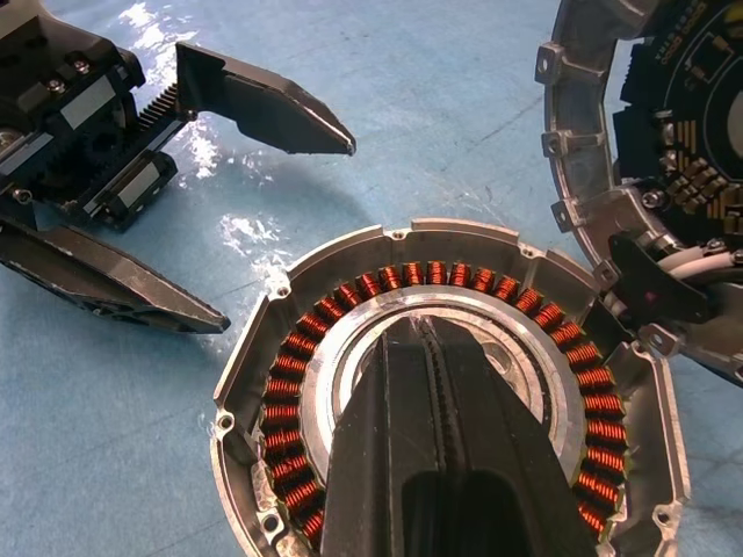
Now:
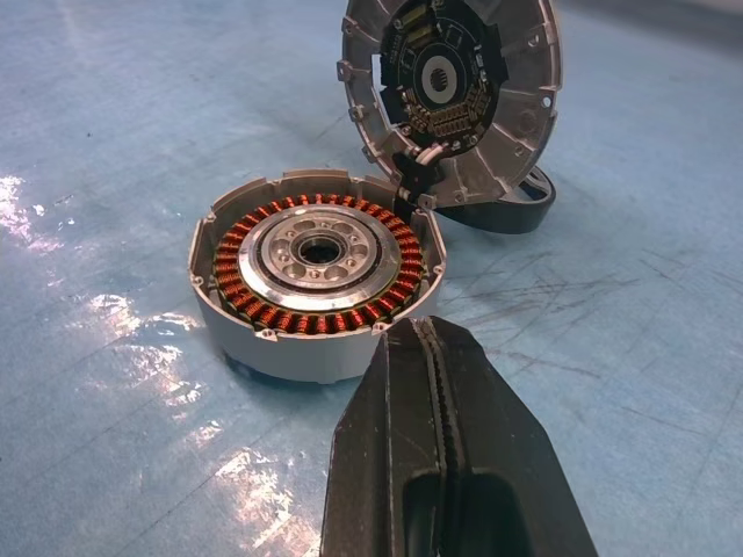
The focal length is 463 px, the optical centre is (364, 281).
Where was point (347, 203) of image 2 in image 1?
[506, 294]
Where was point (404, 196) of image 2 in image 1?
[613, 310]
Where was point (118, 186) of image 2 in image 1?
[215, 182]
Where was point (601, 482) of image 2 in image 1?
out of view
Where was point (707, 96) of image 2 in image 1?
out of view
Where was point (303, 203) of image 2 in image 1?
[434, 281]
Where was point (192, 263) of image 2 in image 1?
[226, 385]
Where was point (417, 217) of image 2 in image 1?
[630, 355]
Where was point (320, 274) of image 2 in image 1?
hidden
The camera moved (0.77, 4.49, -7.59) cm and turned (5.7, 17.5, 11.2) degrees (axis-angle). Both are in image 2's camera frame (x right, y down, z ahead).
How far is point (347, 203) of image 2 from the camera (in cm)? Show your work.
Match in image 1: (506, 294)
Lens distortion: small
Corrected for the turn = (506, 294) rotated by (-5.7, -17.5, -11.2) degrees = (366, 326)
Disparity in y = 326 - 203 = 123 px
Pixels from centre = 326 - 281 = 45 px
Depth = (focal length * move down - pixels from centre * move ahead) / disparity = (463 * 4.49 - 45 * (-7.59)) / 123 = (2078.87 - (-341.55)) / 123 = 2420.42 / 123 = 19.7 cm
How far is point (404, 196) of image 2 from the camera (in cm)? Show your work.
Match in image 1: (613, 310)
Lens distortion: small
Corrected for the turn = (613, 310) rotated by (-5.7, -17.5, -11.2) degrees = (459, 320)
Disparity in y = 320 - 196 = 124 px
Pixels from centre = 320 - 281 = 39 px
Depth = (focal length * move down - pixels from centre * move ahead) / disparity = (463 * 4.49 - 39 * (-7.59)) / 124 = (2078.87 - (-296.01)) / 124 = 2374.88 / 124 = 19.2 cm
